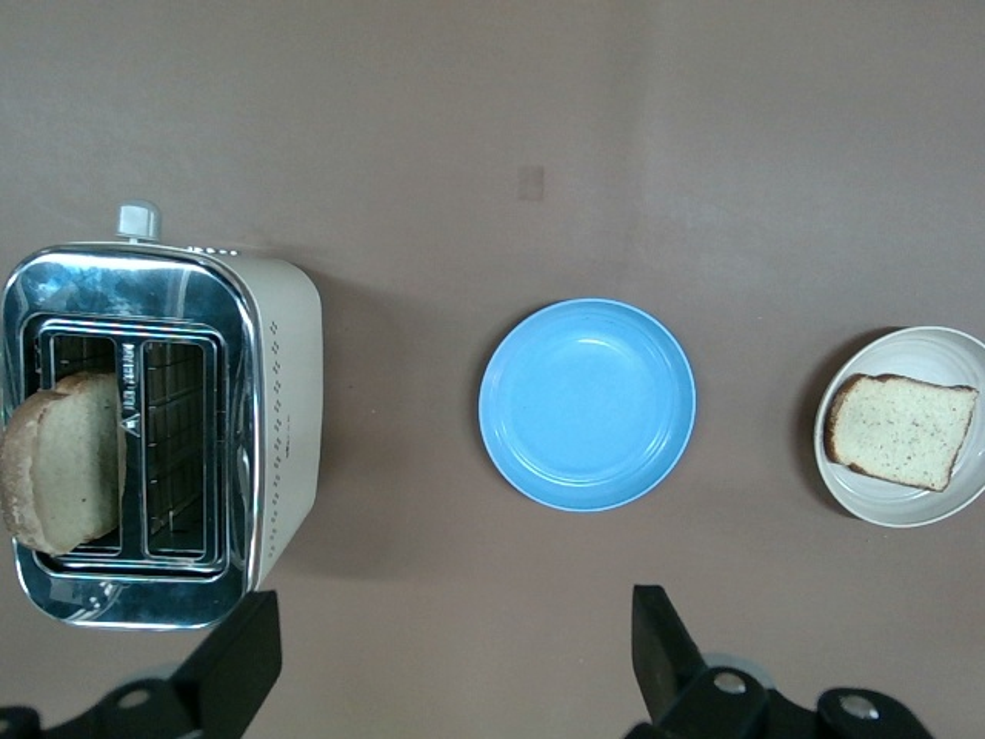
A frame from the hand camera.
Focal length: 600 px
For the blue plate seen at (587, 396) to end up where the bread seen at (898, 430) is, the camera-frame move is 12 in to the right, 1 in down and 0 in forward.
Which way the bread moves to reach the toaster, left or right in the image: left.
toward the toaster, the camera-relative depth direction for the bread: closer
